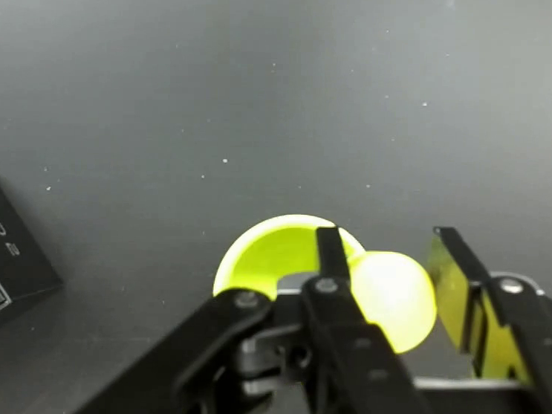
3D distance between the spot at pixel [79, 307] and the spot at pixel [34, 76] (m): 0.161
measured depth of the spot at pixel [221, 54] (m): 0.379
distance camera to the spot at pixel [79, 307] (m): 0.377
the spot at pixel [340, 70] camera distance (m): 0.378
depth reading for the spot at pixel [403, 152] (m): 0.378
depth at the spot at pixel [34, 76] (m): 0.379
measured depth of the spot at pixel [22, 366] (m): 0.377
